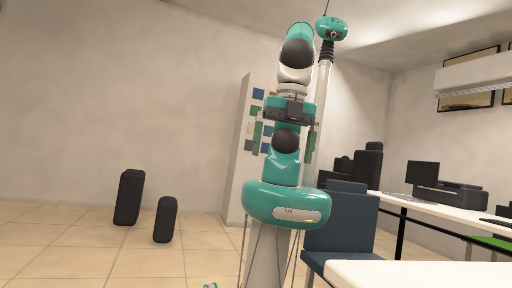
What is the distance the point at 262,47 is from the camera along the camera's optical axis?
378.1cm

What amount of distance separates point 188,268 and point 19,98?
8.958ft

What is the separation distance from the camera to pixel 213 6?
325.8cm

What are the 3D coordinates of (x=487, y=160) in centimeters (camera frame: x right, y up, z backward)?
(274.3, -19.6, -304.6)

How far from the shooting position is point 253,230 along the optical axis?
102.5 centimetres

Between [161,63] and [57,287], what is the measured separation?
2.63 meters

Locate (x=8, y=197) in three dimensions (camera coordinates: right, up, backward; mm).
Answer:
(-2746, -594, -2852)

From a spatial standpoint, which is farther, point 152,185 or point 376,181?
point 152,185

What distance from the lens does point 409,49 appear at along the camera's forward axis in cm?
357.9

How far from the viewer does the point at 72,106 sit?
303.1 cm

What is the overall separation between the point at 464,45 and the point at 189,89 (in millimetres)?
3579

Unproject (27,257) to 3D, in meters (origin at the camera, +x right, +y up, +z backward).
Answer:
(-1.570, -0.780, -1.766)

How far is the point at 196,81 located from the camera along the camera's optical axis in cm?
348.5

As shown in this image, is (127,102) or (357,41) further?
(357,41)

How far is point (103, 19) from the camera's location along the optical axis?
3118mm

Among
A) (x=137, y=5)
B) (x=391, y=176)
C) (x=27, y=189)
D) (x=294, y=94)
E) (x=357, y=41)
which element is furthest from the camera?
(x=391, y=176)

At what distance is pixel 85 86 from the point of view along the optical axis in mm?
3070

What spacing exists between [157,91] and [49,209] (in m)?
1.78

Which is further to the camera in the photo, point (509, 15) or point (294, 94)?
point (509, 15)

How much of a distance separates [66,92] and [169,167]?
4.800ft

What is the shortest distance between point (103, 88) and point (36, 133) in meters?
0.87

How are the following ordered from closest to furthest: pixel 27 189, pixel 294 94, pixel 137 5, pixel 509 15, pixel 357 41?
1. pixel 294 94
2. pixel 509 15
3. pixel 27 189
4. pixel 137 5
5. pixel 357 41

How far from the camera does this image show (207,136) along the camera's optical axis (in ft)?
11.63
